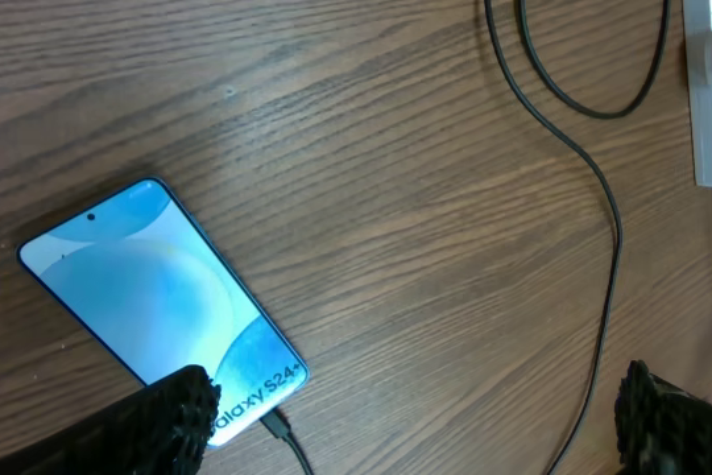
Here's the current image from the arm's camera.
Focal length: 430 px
| the phone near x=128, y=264 along-axis offset from the jaw tips | 13 cm. |
| gripper lateral delta to the phone | Left by 16 cm. |
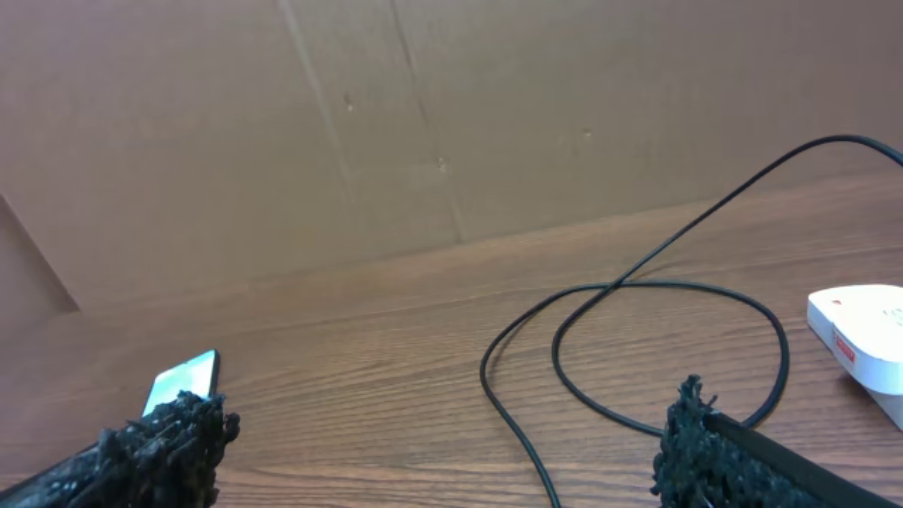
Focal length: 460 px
| the white plug along-axis offset from the jaw tips | 18 cm. |
| gripper lateral delta to the white plug | Right by 26 cm. |
